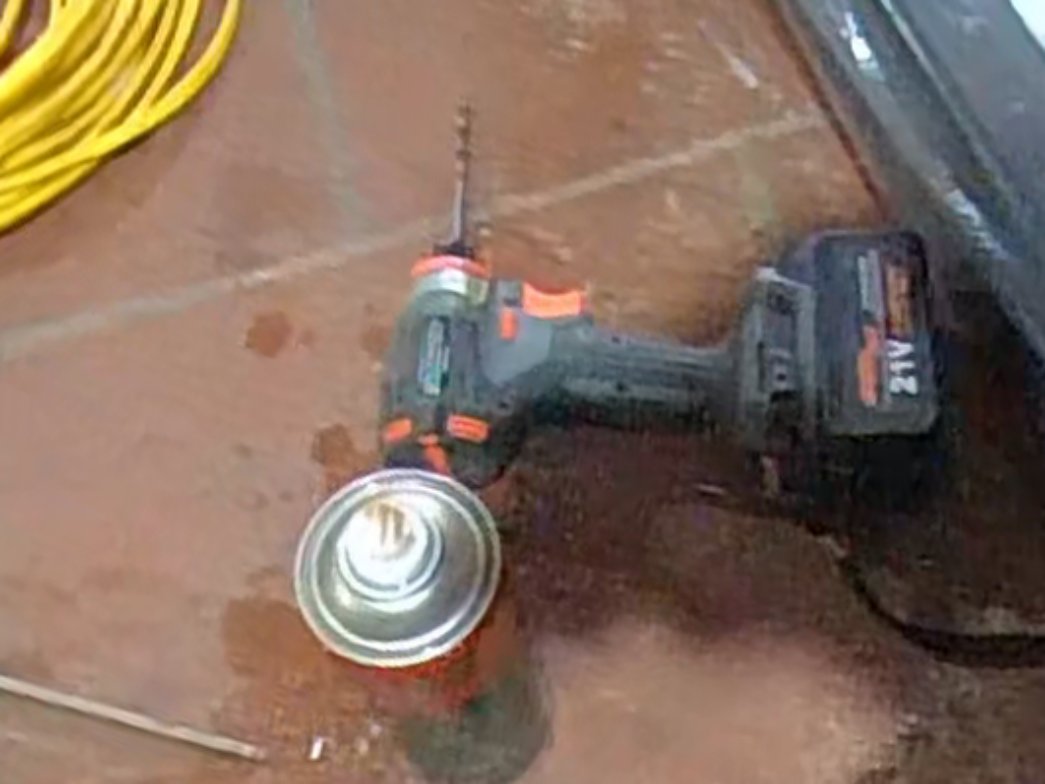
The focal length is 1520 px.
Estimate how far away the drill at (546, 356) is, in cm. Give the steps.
Edge pixels: (410, 279), (937, 424)
Actual size ≈ 24.2 cm
Size in the image = √((937 - 410)² + (424 - 279)²) = 547 px
Depth = focal length × actual size / size in the image = 1520 × 24.2 / 547 = 67.2 cm
